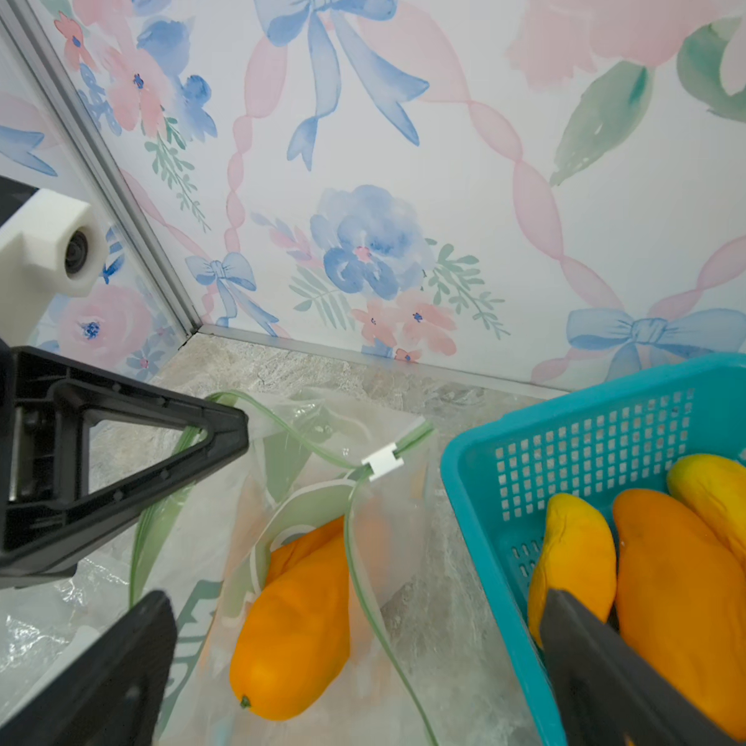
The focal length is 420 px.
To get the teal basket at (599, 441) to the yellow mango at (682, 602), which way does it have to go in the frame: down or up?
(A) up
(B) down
(B) down

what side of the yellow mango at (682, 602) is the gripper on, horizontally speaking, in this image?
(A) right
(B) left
(B) left

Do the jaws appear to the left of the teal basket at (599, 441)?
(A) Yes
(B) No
(A) Yes

